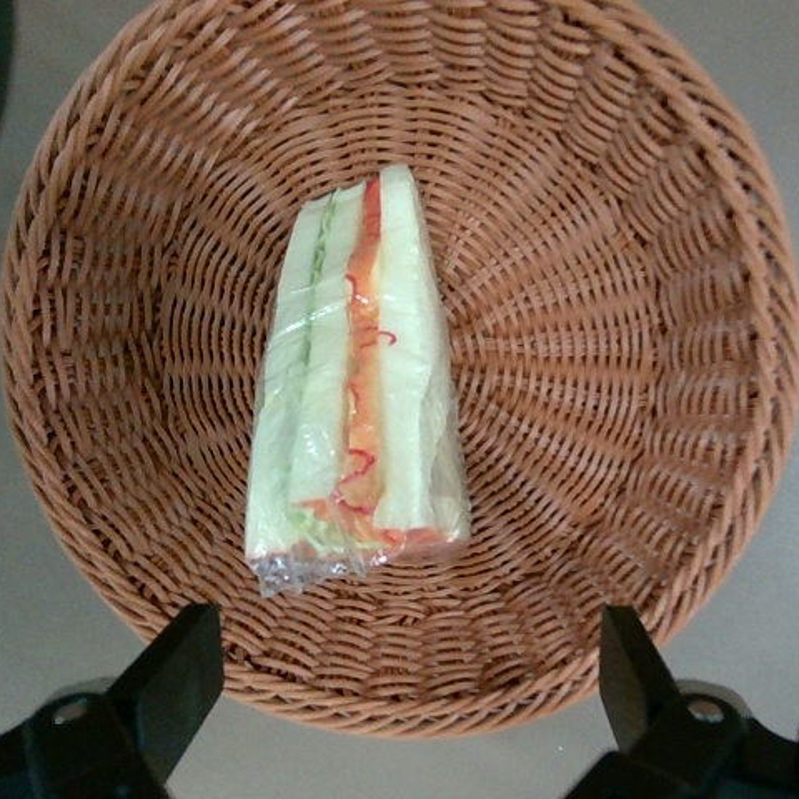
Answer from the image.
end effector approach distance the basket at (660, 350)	113mm
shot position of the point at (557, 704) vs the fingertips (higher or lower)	lower
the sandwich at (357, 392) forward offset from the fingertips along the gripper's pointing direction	29mm
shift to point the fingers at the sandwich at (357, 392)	18mm to the left and 53mm up
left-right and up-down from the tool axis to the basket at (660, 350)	93mm to the right and 58mm up
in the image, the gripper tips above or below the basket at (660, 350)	below
